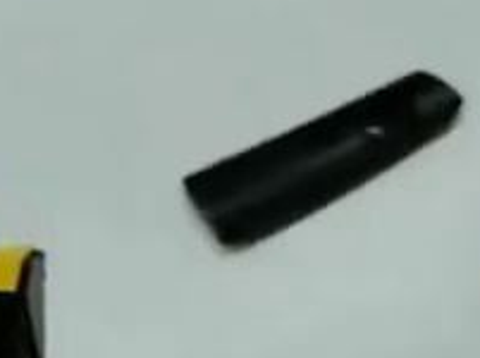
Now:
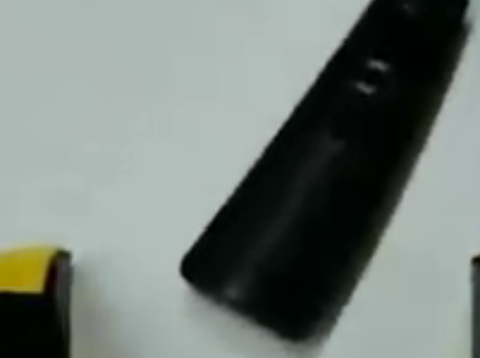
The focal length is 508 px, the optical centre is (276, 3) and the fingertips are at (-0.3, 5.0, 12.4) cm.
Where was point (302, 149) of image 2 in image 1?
[308, 146]
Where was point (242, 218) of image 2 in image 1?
[242, 170]
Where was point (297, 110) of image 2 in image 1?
[311, 123]
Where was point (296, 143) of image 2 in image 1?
[298, 142]
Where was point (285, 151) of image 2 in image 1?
[294, 141]
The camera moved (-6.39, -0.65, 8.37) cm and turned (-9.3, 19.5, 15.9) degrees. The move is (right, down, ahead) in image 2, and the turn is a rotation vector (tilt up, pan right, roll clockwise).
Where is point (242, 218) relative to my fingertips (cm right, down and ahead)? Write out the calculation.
Same point in image 1: (242, 170)
Lens distortion: noticeable, but triangulation still works here
Without the rotation = (242, 170) rotated by (9.3, -19.5, -15.9) degrees = (103, 118)
Disparity in x = 103 - 242 = -139 px
Pixels from centre = 103 - 276 = -173 px
Depth = (focal length × move right - pixels from centre × move ahead) / disparity = (508 × (-6.39) - (-173) × 8.37) / (-139) = (-3246.12 - (-1448.01)) / (-139) = -1798.11 / (-139) = 12.9 cm
Right of the camera ≈ -0.9 cm
Down from the camera ≈ 5.8 cm
Offset = (right, down, depth) - fingertips = (-0.9, 5.8, 12.9) - (-0.3, 5.0, 12.4) = (-0.6, 0.8, 0.5) cm
Between the fingers? yes
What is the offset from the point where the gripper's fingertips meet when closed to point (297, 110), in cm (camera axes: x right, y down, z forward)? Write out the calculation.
Same point in image 1: (311, 123)
Lens distortion: small
Without the rotation = (311, 123) rotated by (9.3, -19.5, -15.9) degrees = (159, 51)
Disparity in x = 159 - 297 = -138 px
Pixels from centre = 159 - 276 = -117 px
Depth = (focal length × move right - pixels from centre × move ahead) / disparity = (508 × (-6.39) - (-117) × 8.37) / (-138) = (-3246.12 - (-979.29)) / (-138) = -2266.83 / (-138) = 16.4 cm
Right of the camera = (x - centre x) × depth / focal length = (297 - 276) × 16.4 / 508 = 0.7 cm
Down from the camera = (y - centre y) × depth / focal length = (110 - 3) × 16.4 / 508 = 3.5 cm
Offset = (right, down, depth) - fingertips = (0.7, 3.5, 16.4) - (-0.3, 5.0, 12.4) = (1.0, -1.5, 4.0) cm
Between the fingers? no
